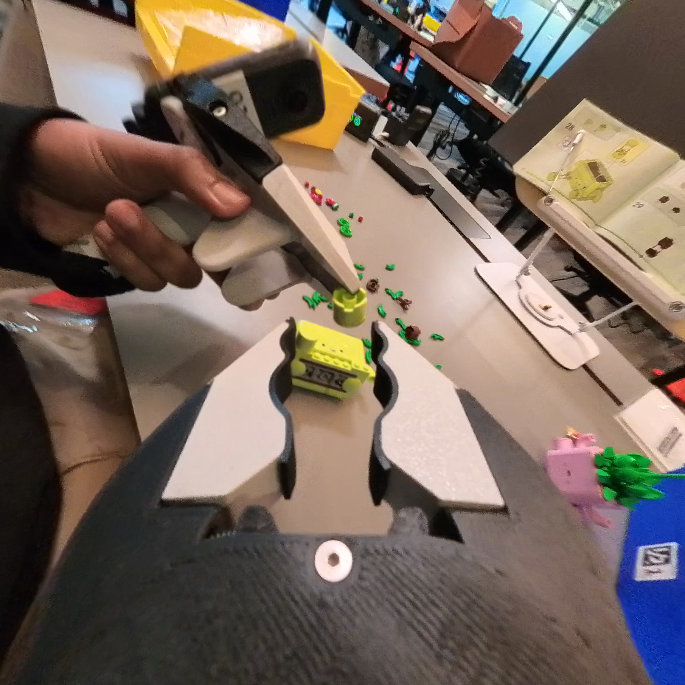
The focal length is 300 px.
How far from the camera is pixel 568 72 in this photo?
424mm

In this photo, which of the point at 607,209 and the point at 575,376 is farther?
the point at 575,376

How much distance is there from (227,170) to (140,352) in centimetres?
14.3

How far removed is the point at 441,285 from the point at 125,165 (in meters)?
0.401

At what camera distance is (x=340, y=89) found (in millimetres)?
492

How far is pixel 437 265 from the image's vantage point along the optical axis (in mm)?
492

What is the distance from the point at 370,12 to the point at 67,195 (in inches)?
124.85

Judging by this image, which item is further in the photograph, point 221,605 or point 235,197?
point 235,197

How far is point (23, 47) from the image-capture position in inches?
19.57

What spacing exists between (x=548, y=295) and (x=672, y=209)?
25.2 centimetres

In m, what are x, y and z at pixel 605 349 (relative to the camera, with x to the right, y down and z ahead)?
(0.478, 0.013, 0.569)

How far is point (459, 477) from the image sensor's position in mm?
67

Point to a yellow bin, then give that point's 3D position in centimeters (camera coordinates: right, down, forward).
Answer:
(207, 54), at (-16.9, -35.8, 38.4)

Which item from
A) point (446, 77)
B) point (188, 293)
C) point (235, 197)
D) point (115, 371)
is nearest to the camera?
point (235, 197)

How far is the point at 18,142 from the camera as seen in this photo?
0.489 ft

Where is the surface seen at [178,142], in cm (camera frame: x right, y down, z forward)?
(-10.0, -12.2, 18.6)

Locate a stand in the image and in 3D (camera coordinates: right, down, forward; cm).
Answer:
(594, 237), at (31.2, -13.0, 39.1)

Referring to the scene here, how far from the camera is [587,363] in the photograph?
1.655 ft

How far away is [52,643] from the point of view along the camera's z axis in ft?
0.138
